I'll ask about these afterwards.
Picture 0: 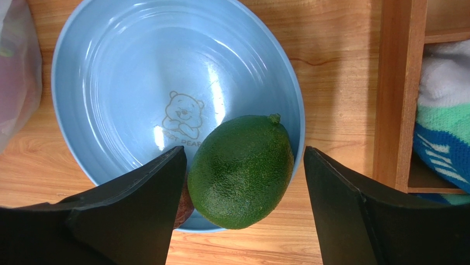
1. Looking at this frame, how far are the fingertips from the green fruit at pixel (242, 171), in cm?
about 1.1 cm
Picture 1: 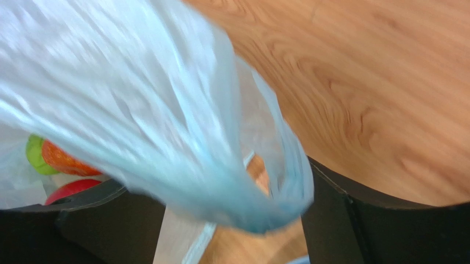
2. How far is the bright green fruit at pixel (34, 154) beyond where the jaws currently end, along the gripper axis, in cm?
about 9.4 cm
